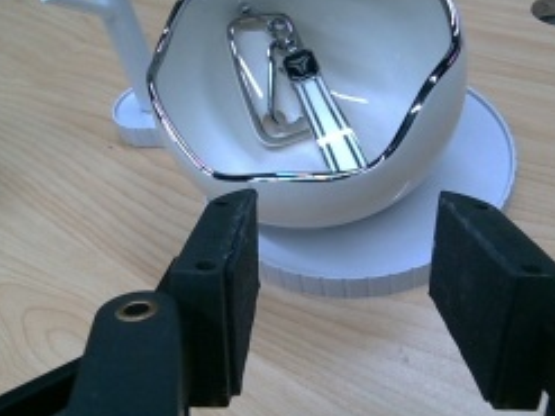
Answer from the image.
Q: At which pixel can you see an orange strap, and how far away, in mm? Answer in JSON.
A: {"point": null, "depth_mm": null}
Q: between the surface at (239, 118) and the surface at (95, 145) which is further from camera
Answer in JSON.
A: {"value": "surface at (95, 145)"}
